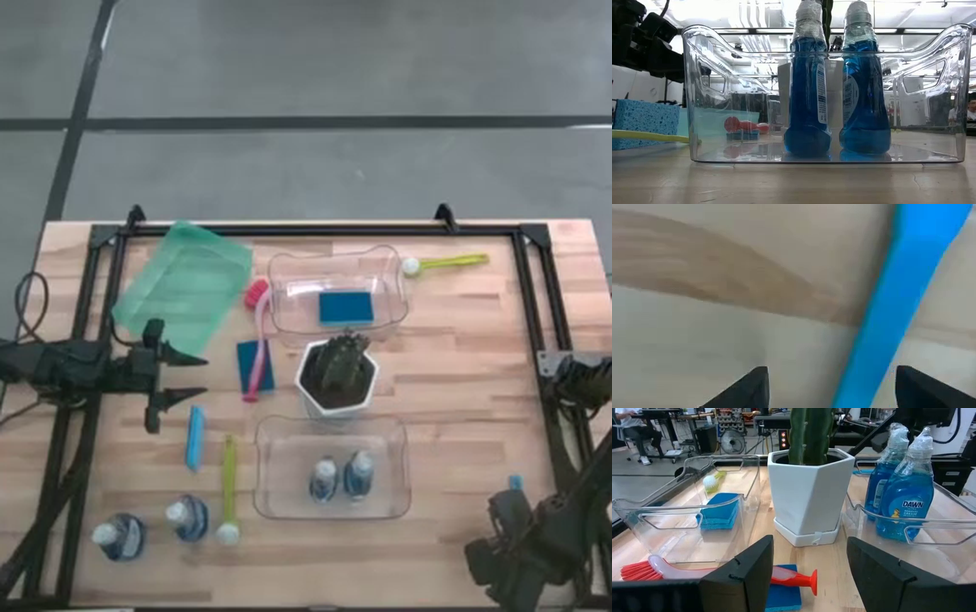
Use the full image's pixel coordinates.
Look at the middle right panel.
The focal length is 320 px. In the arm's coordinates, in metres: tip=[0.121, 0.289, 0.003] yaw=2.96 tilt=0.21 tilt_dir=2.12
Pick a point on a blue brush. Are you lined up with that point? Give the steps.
Blue brush: at (908, 293)
Where the gripper would land: (837, 378)
Gap right in the image: about 0.021 m
Gap up in the image: about 0.031 m
Image right, in the arm's axes = (cos(yaw), sin(yaw)) = (cos(2.96), sin(2.96)) = (-0.984, 0.181)
Image up, in the arm's axes = (-sin(yaw), cos(yaw)) = (-0.181, -0.984)
Move = gap right * image right + gap up * image up = 0.021 * (-0.984, 0.181) + 0.031 * (-0.181, -0.984) = (-0.026, -0.027) m
Target = tip + move = (0.121, 0.289) + (-0.026, -0.027) = (0.095, 0.262) m
Distance to move = sqrt((-0.026)^2 + (-0.027)^2) = 0.037 m
Lined up (within 0.02 m)? 0.037 >= 0.02, so no
